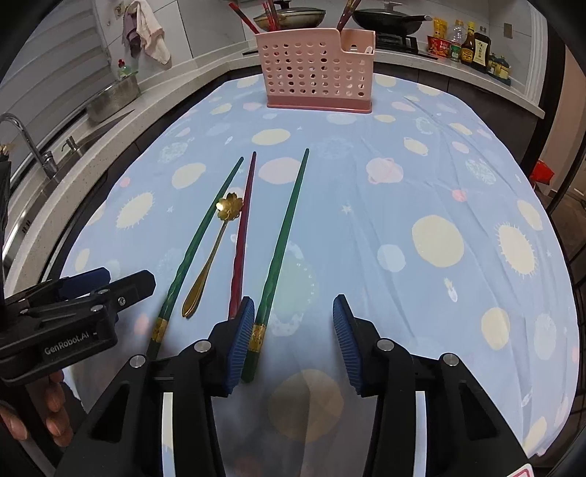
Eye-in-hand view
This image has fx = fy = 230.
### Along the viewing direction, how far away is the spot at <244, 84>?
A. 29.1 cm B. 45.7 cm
B. 45.7 cm

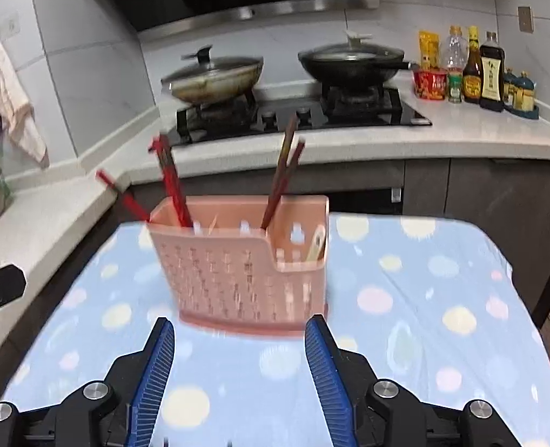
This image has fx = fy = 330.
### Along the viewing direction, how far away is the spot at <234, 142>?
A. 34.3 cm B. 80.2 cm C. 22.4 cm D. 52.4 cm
B. 80.2 cm

